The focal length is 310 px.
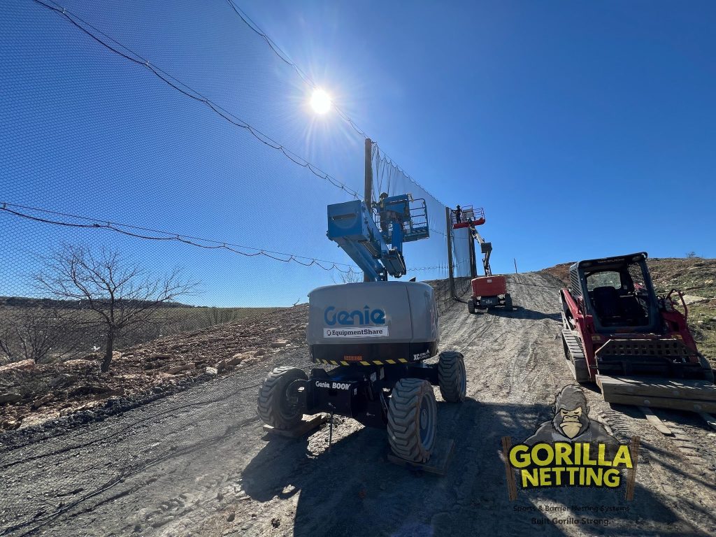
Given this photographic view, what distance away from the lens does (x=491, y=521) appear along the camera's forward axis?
2924mm

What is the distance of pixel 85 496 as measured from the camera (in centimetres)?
336

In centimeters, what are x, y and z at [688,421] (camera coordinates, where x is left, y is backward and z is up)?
(-495, -470, -230)

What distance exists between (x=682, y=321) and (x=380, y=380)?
613 centimetres

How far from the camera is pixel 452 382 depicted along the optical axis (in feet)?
18.5

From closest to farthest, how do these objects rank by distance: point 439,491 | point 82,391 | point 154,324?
point 439,491 → point 82,391 → point 154,324

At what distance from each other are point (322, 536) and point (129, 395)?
5524 mm

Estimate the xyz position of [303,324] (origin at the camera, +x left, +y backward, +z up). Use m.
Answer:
(2.47, -14.31, -2.54)

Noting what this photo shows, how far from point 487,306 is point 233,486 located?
17.5 m

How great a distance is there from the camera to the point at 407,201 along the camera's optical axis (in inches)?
318

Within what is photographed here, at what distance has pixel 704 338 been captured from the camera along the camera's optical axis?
29.0ft

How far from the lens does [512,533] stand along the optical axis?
277 centimetres

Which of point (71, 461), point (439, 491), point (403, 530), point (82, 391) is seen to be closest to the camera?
point (403, 530)

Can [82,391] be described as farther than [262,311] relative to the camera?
No

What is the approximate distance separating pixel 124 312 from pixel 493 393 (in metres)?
8.84

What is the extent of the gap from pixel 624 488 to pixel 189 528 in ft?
14.2

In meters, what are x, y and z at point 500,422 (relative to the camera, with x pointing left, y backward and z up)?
(-2.33, -5.11, -2.51)

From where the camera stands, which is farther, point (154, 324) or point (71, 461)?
point (154, 324)

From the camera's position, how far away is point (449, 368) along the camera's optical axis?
18.5ft

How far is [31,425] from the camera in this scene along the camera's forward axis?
4.89 m

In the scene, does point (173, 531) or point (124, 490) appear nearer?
point (173, 531)

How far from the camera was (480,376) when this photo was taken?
25.8ft

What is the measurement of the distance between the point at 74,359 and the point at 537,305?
22.0 metres
